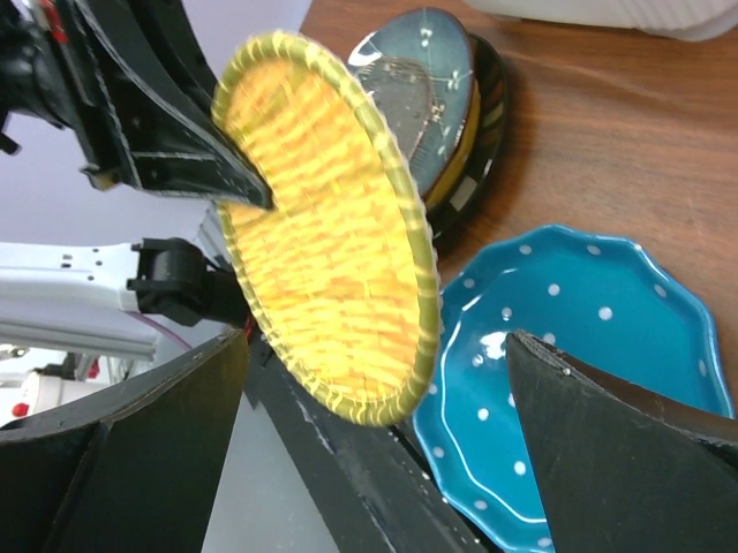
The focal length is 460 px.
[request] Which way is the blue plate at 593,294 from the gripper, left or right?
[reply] Right.
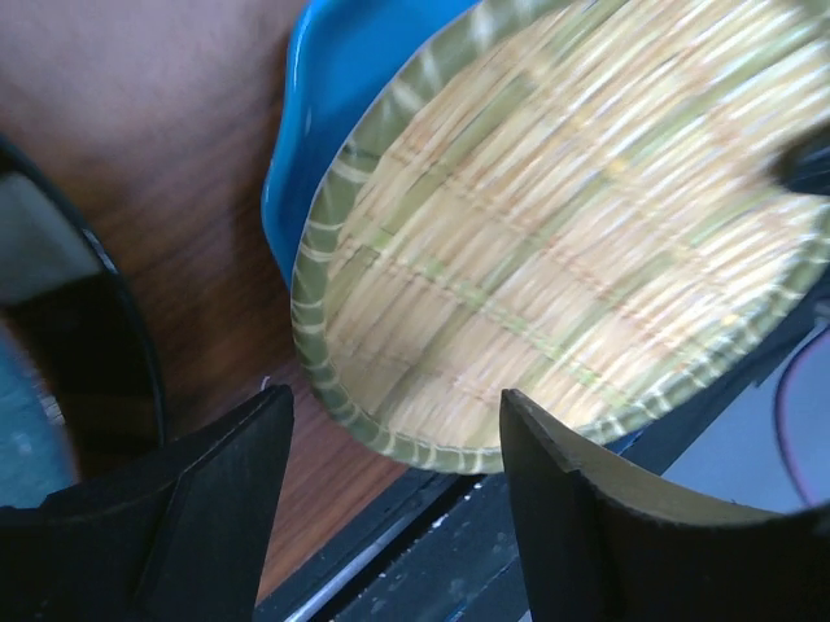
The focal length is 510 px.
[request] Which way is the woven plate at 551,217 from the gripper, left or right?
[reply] Right.
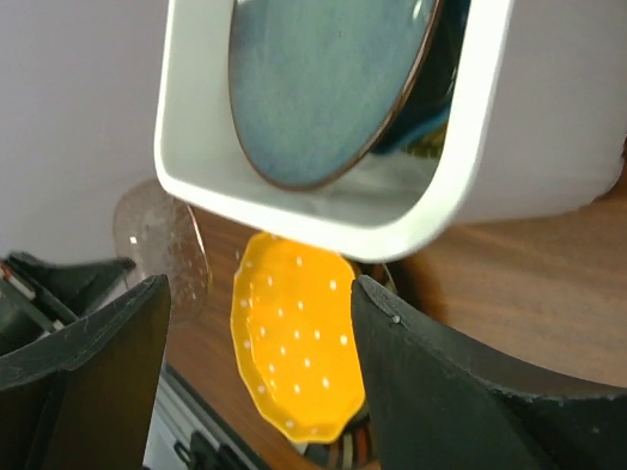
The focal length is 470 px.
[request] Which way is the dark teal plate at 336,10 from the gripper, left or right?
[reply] Right.
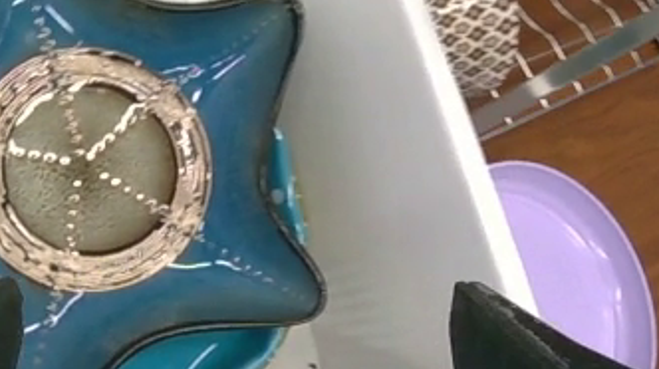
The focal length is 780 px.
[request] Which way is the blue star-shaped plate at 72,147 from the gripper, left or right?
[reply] Left.
